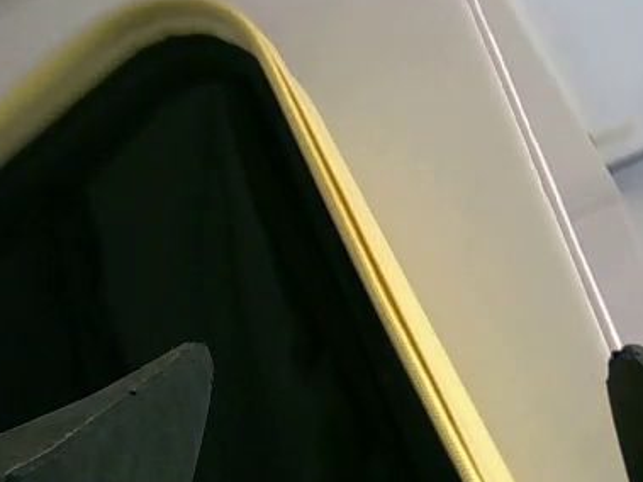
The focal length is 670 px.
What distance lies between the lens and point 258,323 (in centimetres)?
29.6

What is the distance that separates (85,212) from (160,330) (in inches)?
2.90

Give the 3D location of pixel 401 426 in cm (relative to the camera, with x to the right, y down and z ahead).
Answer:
(3.2, 7.5, 26.4)

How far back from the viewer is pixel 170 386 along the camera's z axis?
0.422 feet

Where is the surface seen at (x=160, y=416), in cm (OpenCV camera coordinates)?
(-2.8, 3.1, 12.3)

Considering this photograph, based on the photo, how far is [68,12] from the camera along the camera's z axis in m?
0.50

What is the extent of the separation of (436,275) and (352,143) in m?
0.10

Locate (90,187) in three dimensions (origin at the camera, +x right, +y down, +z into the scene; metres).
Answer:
(-0.111, -0.026, 0.344)

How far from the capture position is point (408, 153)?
14.75 inches

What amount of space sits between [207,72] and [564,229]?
0.19 m

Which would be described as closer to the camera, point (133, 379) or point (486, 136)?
point (133, 379)

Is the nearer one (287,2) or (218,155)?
(218,155)

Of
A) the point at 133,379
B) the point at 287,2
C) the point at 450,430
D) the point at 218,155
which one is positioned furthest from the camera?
the point at 287,2

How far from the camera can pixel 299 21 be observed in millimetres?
425

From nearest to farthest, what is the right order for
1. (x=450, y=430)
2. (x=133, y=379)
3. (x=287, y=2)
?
1. (x=133, y=379)
2. (x=450, y=430)
3. (x=287, y=2)

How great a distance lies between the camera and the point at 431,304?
13.65 inches

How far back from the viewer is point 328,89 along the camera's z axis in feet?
1.33

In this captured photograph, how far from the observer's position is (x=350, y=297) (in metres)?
0.28

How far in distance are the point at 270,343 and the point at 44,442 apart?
19.8 centimetres

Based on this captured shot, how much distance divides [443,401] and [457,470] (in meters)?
0.03

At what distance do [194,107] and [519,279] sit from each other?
0.589 ft

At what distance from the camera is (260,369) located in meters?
0.29

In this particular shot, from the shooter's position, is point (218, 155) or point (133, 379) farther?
point (218, 155)
